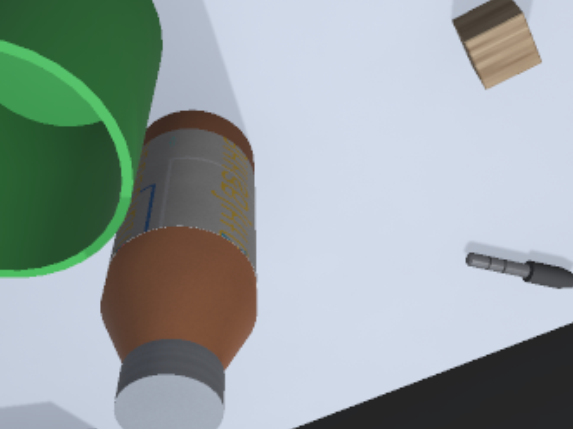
(1) The spot at pixel 371,239 is how far from the camera?
Solution: Roughly 337 millimeters.
(2) how far sideways is the block located at 497,40 from the tool tip
Solution: Right by 86 millimeters.
(3) Should the TCP slide left or right to align with the plug located at 525,270?
Solution: Right.
(4) The bottle located at 182,277 sideways from the fingers: how far?
Solution: Left by 21 millimeters.
